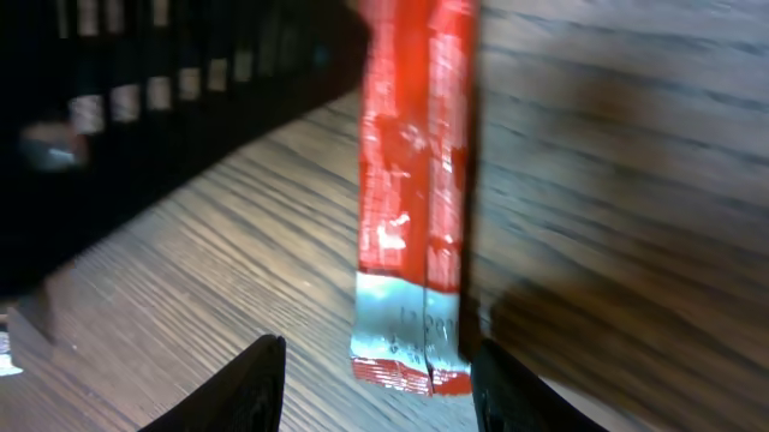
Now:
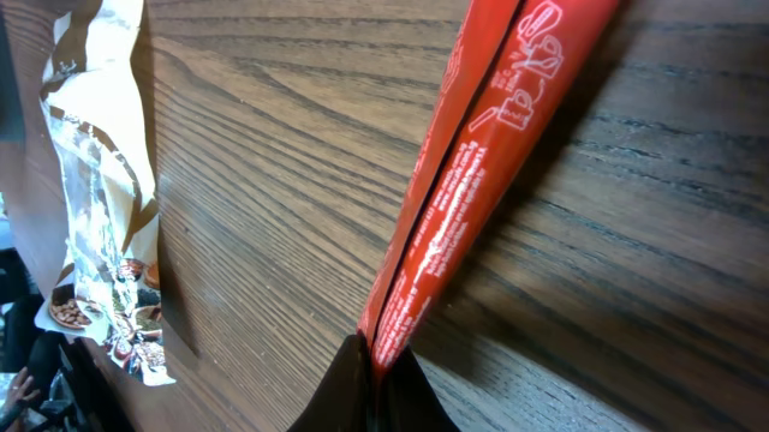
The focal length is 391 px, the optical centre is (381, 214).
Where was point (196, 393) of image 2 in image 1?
[46, 381]
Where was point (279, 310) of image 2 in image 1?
[152, 291]
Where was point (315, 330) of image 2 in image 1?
[188, 310]
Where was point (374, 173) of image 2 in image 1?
[251, 169]
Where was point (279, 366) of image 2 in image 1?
[149, 347]
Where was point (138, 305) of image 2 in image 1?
out of view
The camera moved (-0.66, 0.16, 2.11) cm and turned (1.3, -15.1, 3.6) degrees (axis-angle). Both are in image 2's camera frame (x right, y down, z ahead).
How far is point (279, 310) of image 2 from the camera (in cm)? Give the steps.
In image 1: (152, 291)
Lens distortion: small
Corrected for the turn = (152, 291) rotated by (-1.3, 15.1, -3.6) degrees = (278, 302)
Shift in y = 302 - 310 = -8 px, too small to triangulate
Estimated depth ≈ 16.1 cm
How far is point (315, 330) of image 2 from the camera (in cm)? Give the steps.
In image 1: (188, 310)
Lens distortion: small
Corrected for the turn = (188, 310) rotated by (-1.3, 15.1, -3.6) degrees = (309, 319)
Shift in y = 319 - 330 = -11 px
Pixels from centre = 319 - 214 = 105 px
Depth = (focal length × move down - pixels from centre × move ahead) / shift = (391 × 0.16 - 105 × 2.11) / (-11) = (62.56 - 221.55) / (-11) = -158.99 / (-11) = 14.5 cm
